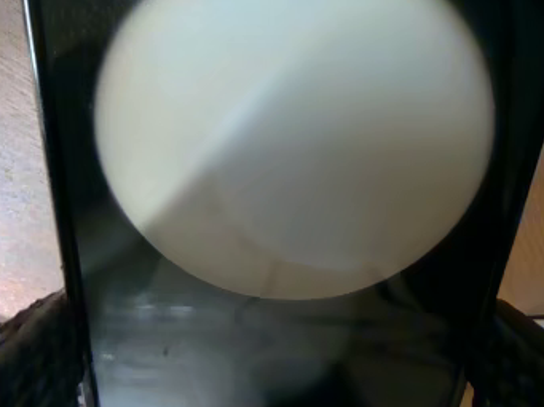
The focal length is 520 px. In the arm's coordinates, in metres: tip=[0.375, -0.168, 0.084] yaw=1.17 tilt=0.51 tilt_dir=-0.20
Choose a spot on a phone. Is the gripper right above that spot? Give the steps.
Phone: at (209, 356)
Where the gripper would land: (281, 324)
Error right in the picture ≈ -0.013 m
Error up in the picture ≈ 0.001 m
Picture right, in the arm's axes = (cos(yaw), sin(yaw)) = (cos(1.17), sin(1.17)) = (0.390, 0.921)
Picture up, in the arm's axes = (-sin(yaw), cos(yaw)) = (-0.921, 0.390)
Move = error right × picture right + error up × picture up = -0.013 × (0.390, 0.921) + 0.001 × (-0.921, 0.390) = (-0.006, -0.012) m
Goal = tip + move = (0.375, -0.168) + (-0.006, -0.012) = (0.369, -0.180) m
Distance to move = √((-0.006)² + (-0.012)²) = 0.013 m
Lined up (within 0.02 m)? 0.013 < 0.02, so yes
